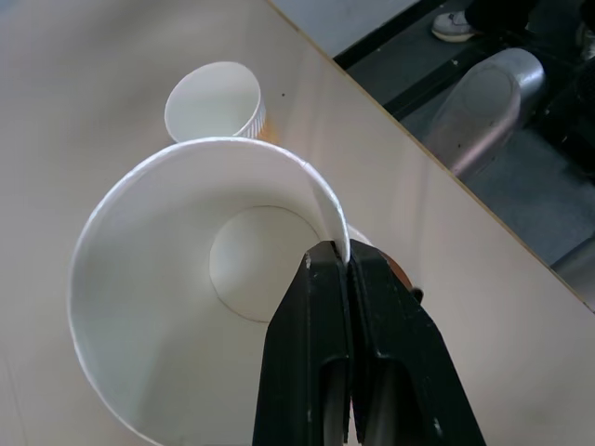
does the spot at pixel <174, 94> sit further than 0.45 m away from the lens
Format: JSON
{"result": false}
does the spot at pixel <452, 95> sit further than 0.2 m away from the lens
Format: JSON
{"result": true}
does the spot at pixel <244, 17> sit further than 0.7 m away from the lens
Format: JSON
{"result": false}
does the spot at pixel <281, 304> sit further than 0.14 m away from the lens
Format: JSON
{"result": false}
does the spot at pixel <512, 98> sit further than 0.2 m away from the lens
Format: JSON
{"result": true}
